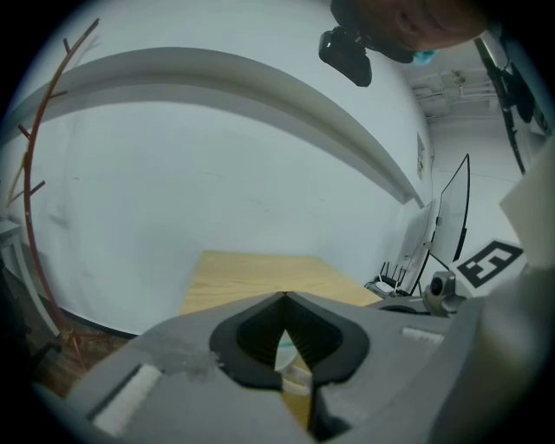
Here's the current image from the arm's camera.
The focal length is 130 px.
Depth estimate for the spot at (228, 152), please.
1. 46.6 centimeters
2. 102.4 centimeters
1. 46.6 centimeters
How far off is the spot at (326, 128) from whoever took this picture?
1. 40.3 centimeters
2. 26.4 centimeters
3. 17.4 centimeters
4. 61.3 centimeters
4. 61.3 centimeters
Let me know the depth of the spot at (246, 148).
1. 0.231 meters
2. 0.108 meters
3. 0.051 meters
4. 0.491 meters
4. 0.491 meters
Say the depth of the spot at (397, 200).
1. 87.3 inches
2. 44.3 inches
2. 44.3 inches
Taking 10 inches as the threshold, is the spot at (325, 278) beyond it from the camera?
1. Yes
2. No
1. Yes
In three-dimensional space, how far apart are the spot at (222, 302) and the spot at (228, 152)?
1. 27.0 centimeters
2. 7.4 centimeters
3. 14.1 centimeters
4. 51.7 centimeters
4. 51.7 centimeters
